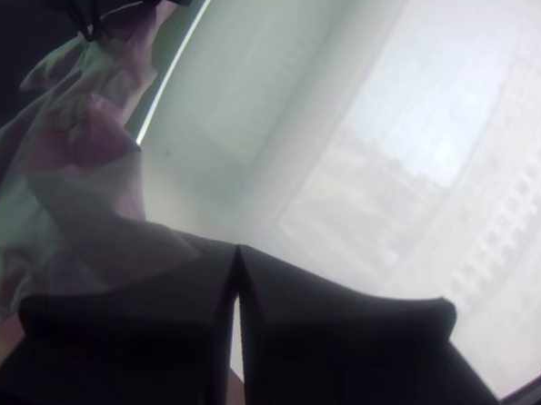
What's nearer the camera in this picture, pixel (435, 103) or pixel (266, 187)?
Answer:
pixel (435, 103)
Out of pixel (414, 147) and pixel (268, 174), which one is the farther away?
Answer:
pixel (268, 174)
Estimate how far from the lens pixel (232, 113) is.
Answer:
82.8 cm
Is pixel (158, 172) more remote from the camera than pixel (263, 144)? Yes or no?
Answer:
yes
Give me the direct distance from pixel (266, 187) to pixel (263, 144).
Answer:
10.8 cm
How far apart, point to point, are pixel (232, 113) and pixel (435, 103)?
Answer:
52.8 cm
